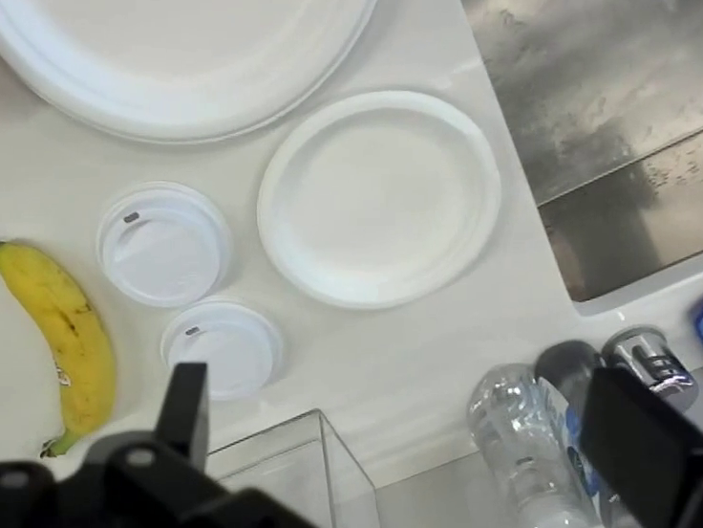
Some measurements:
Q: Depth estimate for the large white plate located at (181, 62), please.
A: 39.0 centimetres
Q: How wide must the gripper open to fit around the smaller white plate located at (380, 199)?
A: 14.9 centimetres
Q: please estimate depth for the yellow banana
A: 46.9 centimetres
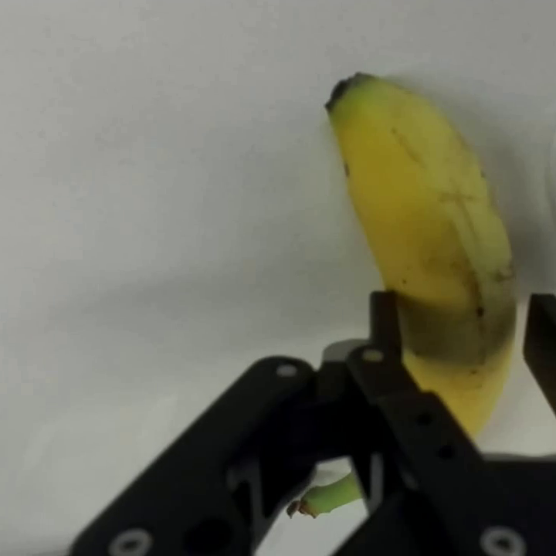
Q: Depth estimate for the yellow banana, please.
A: 14.5 centimetres
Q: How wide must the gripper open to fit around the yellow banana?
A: 3.7 centimetres
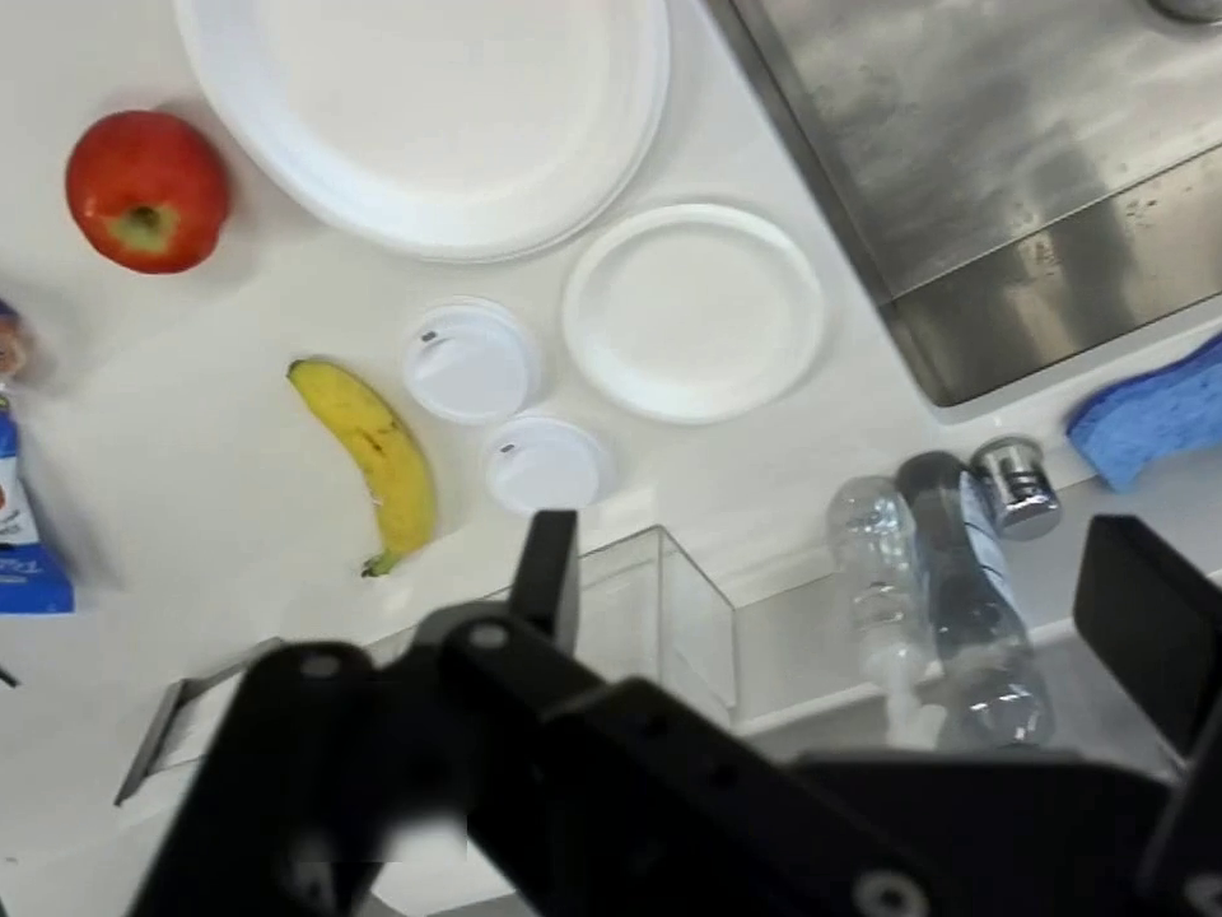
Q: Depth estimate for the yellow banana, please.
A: 58.9 centimetres
